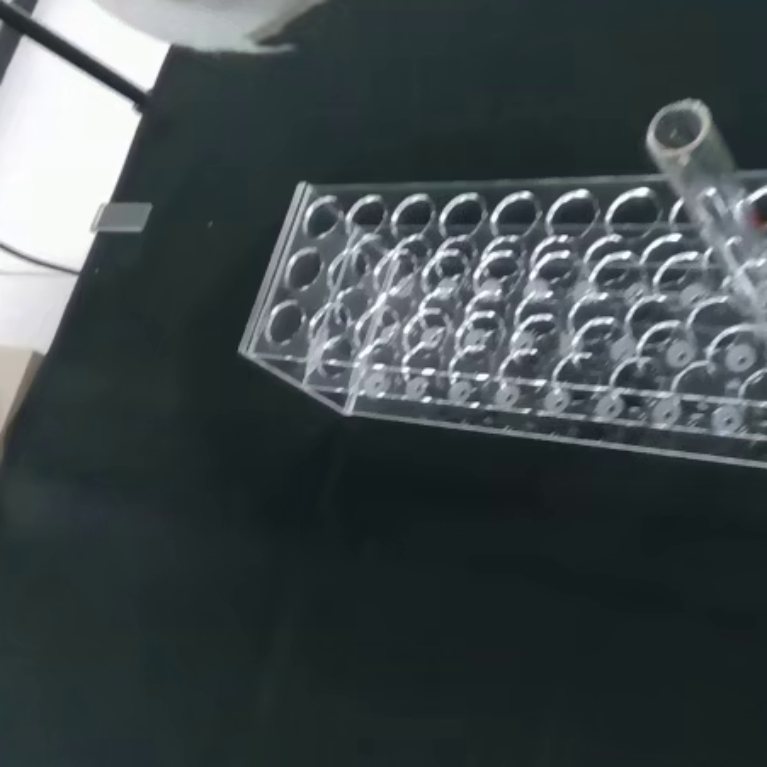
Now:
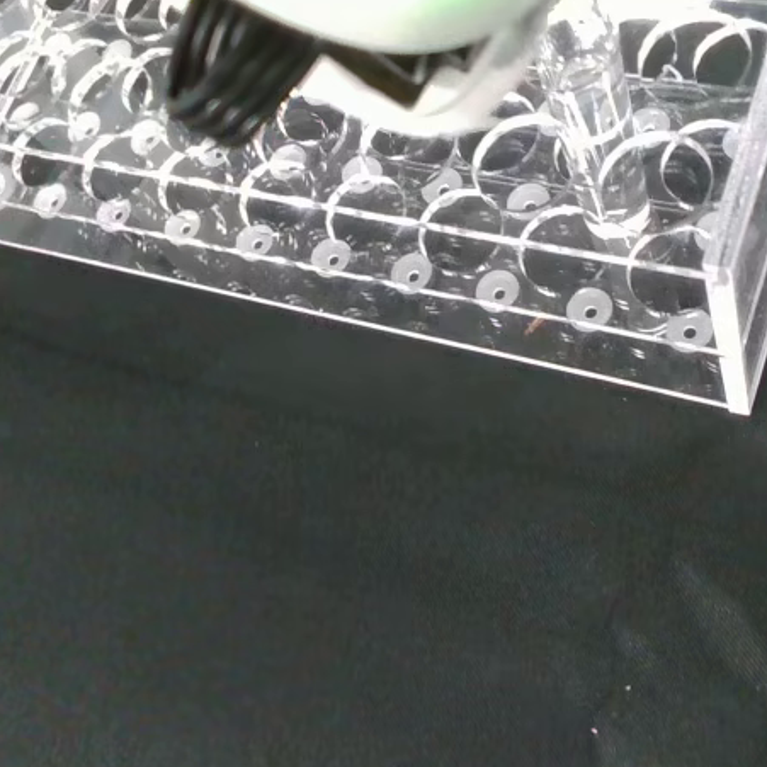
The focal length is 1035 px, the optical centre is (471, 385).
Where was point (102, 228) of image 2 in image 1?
[454, 406]
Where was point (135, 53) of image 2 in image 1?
[472, 294]
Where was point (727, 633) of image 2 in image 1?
out of view
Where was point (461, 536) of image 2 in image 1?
[727, 585]
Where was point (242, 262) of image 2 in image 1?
[551, 416]
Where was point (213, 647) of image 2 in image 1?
[571, 670]
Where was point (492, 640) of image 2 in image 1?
[758, 651]
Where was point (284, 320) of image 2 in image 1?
[585, 452]
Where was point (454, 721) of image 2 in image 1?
[740, 705]
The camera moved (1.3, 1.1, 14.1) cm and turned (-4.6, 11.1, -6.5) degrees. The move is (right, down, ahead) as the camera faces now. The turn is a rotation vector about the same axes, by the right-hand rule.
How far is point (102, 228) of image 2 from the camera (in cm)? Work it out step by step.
Match in image 1: (454, 406)
Lens distortion: small
Corrected for the turn = (454, 406) rotated by (4.6, -11.1, 6.5) degrees = (253, 309)
Parallax in x = 253 - 102 = 151 px
Pixels from centre = 253 - 471 = -218 px
Depth = (focal length × move right - pixels from centre × move ahead) / parallax = (1035 × 1.3 - (-218) × 14.1) / 151 = (1345.5 - (-3073.8)) / 151 = 4419.3 / 151 = 29.3 cm
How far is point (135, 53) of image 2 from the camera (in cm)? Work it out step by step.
Match in image 1: (472, 294)
Lens distortion: small
Corrected for the turn = (472, 294) rotated by (4.6, -11.1, 6.5) degrees = (284, 196)
Parallax in x = 284 - 135 = 149 px
Pixels from centre = 284 - 471 = -187 px
Depth = (focal length × move right - pixels from centre × move ahead) / parallax = (1035 × 1.3 - (-187) × 14.1) / 149 = (1345.5 - (-2636.7)) / 149 = 3982.2 / 149 = 26.7 cm
